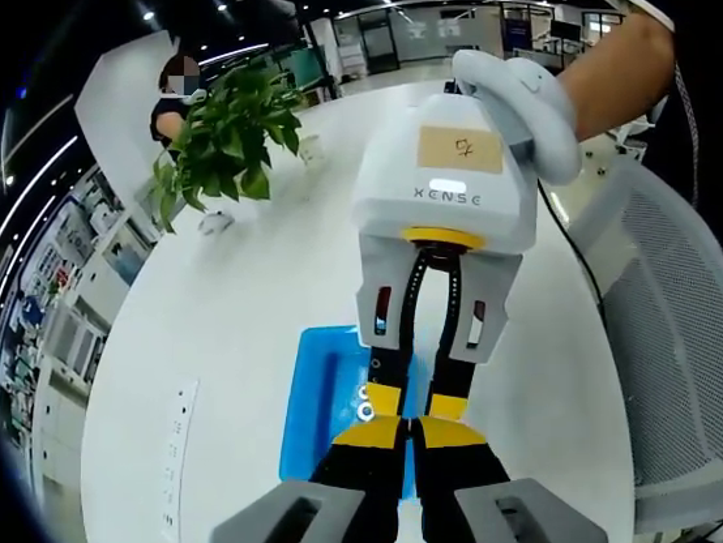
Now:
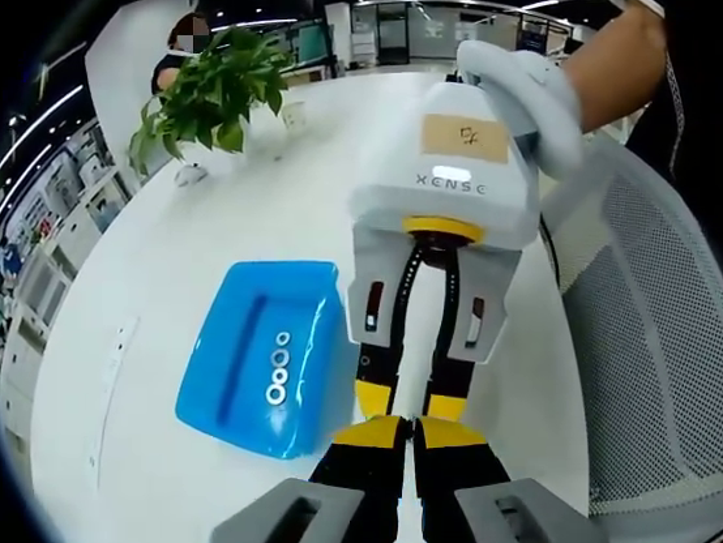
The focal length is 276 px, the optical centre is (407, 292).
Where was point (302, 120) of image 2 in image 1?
[319, 155]
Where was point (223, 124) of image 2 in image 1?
[246, 173]
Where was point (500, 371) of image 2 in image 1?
[558, 391]
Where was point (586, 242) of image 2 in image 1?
[616, 256]
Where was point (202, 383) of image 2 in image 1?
[298, 444]
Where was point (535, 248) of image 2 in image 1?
[573, 270]
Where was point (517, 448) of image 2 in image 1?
[577, 453]
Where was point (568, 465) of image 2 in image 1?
[617, 460]
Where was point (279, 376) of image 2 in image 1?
hidden
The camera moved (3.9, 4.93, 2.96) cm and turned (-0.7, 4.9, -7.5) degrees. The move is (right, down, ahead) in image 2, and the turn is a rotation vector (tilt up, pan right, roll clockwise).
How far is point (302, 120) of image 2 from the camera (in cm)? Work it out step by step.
Same point in image 1: (319, 155)
Lens distortion: too large to triangulate
Depth by eye ~ 58.3 cm
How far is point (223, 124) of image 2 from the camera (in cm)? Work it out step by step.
Same point in image 1: (246, 173)
Lens distortion: too large to triangulate
Depth by eye ~ 36.7 cm
